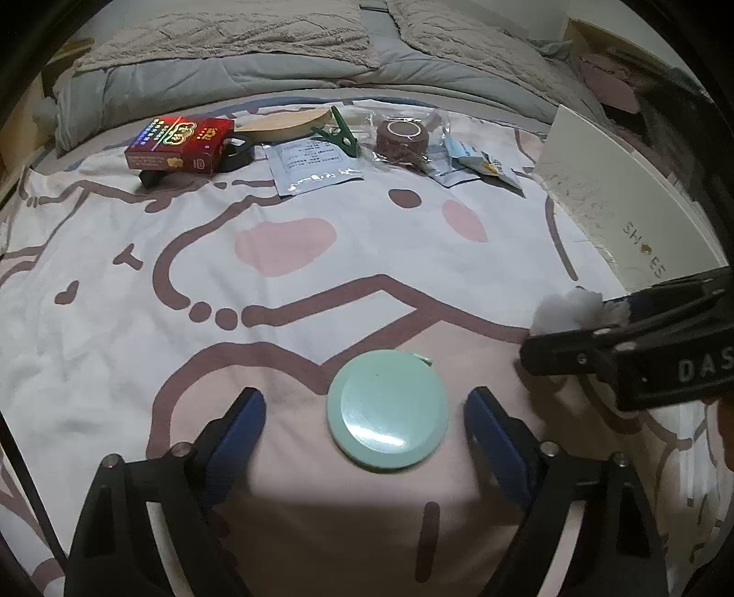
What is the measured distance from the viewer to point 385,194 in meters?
0.193

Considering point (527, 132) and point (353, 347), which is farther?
point (527, 132)

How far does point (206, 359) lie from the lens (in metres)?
0.113

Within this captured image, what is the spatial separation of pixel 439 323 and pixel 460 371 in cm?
2.6

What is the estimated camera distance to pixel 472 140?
27.2cm

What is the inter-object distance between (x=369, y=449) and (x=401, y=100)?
0.422m

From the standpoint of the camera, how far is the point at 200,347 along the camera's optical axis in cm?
11.6

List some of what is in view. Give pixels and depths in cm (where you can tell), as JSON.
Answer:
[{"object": "white box", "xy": [633, 216]}, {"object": "untouched mint round case", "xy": [388, 421], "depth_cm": 10.1}]

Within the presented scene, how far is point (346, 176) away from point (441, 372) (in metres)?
0.161

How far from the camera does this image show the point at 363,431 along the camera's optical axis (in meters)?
0.098

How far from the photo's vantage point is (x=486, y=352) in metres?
0.131

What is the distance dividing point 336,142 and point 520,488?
26.5cm

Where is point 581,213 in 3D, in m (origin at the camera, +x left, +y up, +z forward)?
(-0.245, 0.115, 0.232)

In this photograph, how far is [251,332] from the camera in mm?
123

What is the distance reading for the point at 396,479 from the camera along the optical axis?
95mm

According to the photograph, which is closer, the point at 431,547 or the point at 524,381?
the point at 431,547

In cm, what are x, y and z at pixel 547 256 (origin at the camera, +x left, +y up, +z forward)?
(-14.6, 4.7, 18.7)

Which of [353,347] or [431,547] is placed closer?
[431,547]
